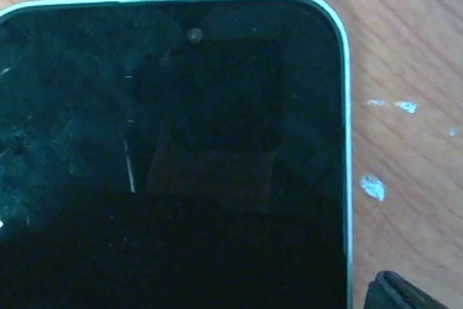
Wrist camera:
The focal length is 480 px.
Teleop question: on the wrist feed, do I drive up or down to aim at the phone at pixel 165,198?
Up.
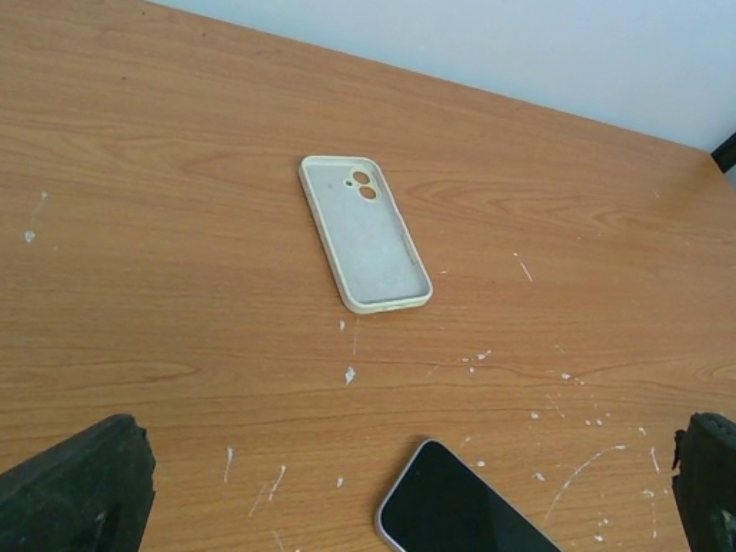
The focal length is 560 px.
Teleop question: on the wrist feed, do I drive up or down to aim at the phone at pixel 475,529?
Down.
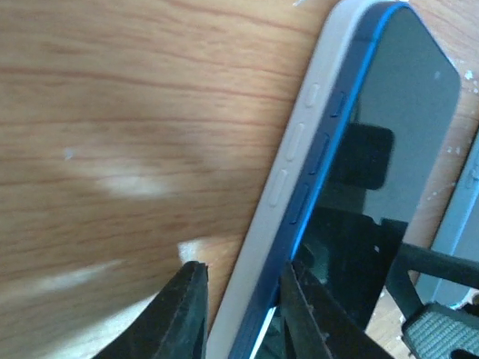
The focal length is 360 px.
Teleop question: on the wrist feed, do I drive up or down to aim at the phone case at pixel 289,147?
Up.
